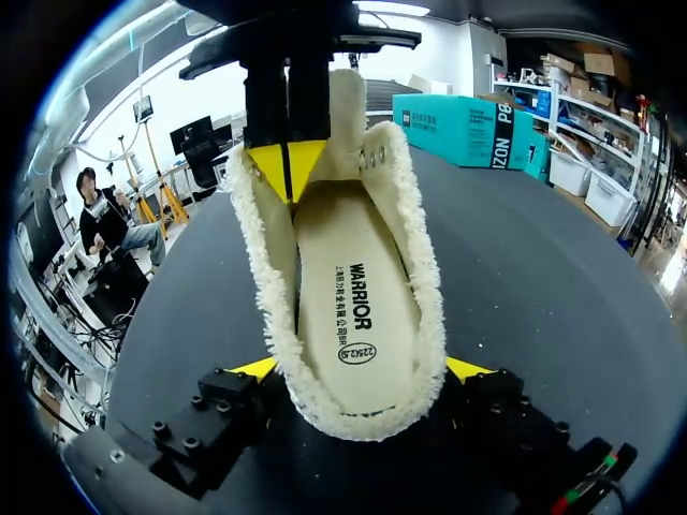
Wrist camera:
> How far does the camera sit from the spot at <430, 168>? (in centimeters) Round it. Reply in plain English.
The camera is 35 cm from the spot at <430, 168>.
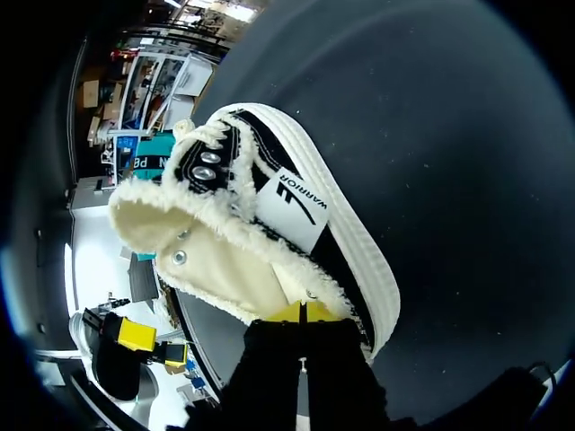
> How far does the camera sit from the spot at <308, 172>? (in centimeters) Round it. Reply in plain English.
The camera is 11 cm from the spot at <308, 172>.
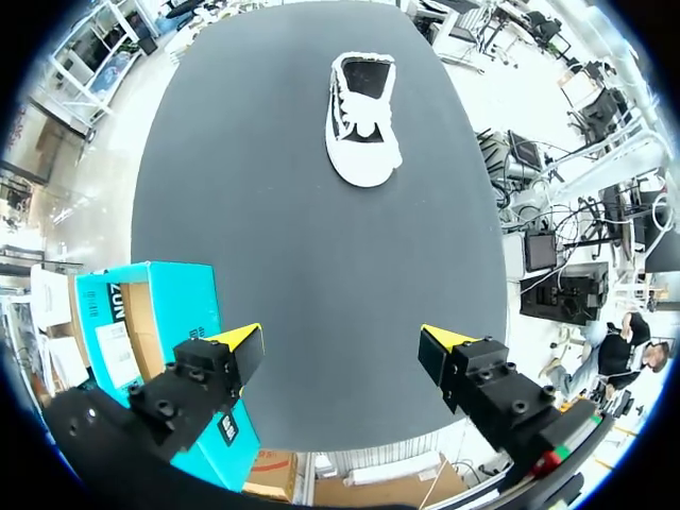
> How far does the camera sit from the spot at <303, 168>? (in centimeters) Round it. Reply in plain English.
The camera is 32 cm from the spot at <303, 168>.
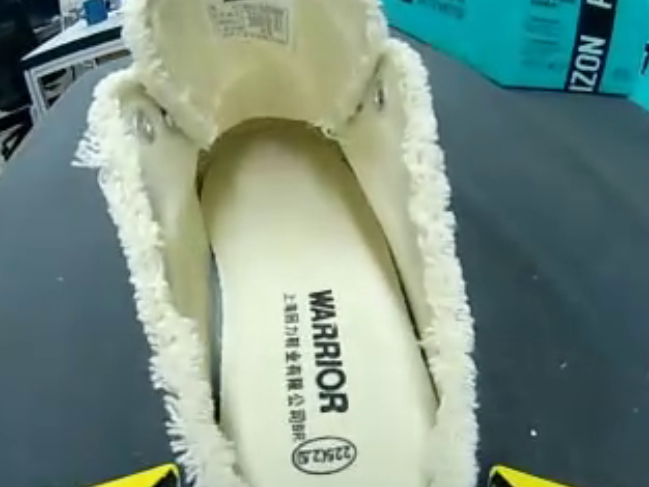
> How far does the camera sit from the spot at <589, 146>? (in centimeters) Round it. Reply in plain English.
The camera is 31 cm from the spot at <589, 146>.
